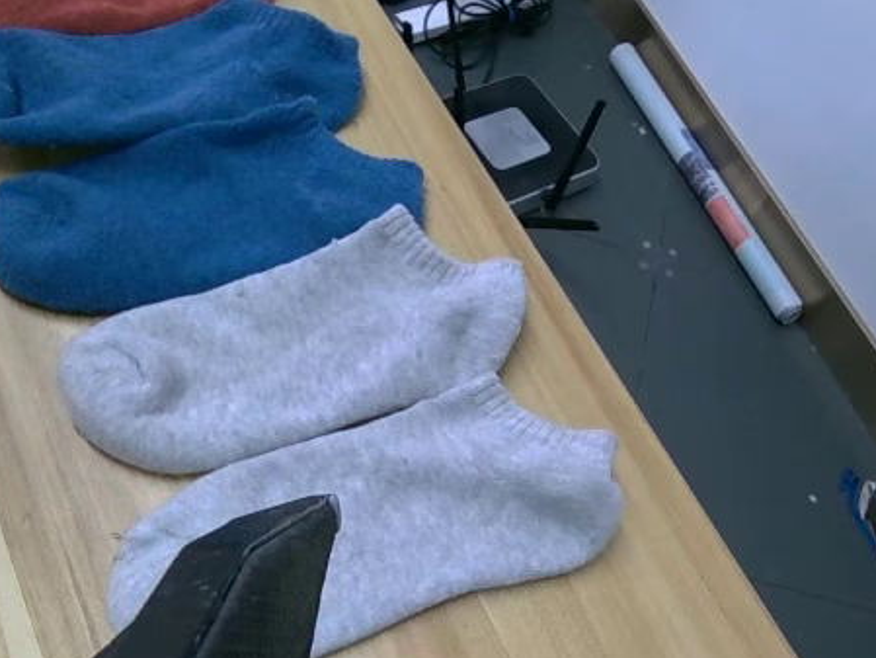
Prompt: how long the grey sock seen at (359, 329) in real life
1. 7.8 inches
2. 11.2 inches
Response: 1.

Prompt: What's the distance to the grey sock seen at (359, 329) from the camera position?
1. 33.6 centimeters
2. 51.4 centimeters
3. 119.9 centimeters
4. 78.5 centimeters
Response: 1.

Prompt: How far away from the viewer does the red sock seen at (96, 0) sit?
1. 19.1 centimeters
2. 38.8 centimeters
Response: 2.

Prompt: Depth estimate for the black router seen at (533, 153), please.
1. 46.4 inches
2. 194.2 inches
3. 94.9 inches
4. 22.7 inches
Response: 1.

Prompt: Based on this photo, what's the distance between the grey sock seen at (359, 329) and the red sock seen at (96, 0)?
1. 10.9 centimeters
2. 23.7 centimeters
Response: 2.

